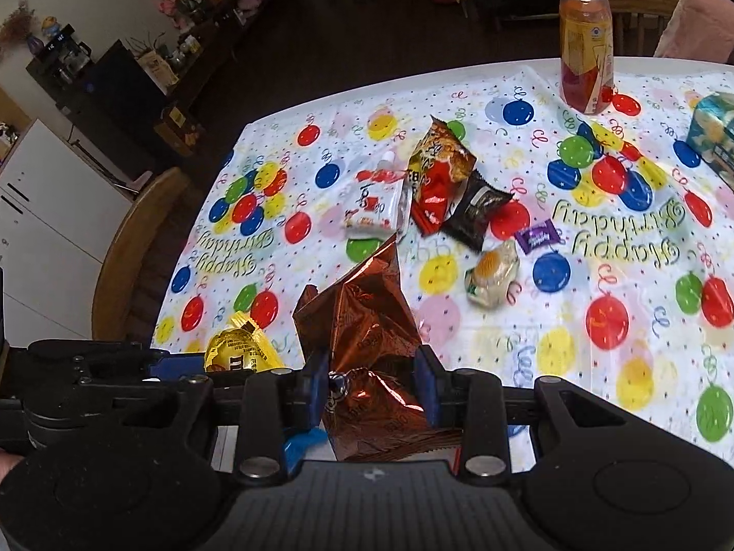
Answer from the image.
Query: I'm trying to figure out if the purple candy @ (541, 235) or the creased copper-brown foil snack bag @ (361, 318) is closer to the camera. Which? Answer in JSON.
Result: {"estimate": "creased copper-brown foil snack bag"}
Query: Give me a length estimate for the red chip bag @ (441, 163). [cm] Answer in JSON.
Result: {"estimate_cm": 10.2}
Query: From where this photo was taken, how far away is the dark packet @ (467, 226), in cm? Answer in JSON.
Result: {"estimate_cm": 38.0}
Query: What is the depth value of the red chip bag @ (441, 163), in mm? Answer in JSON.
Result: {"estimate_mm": 381}
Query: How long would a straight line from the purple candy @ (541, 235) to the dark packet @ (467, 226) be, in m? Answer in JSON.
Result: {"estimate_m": 0.077}
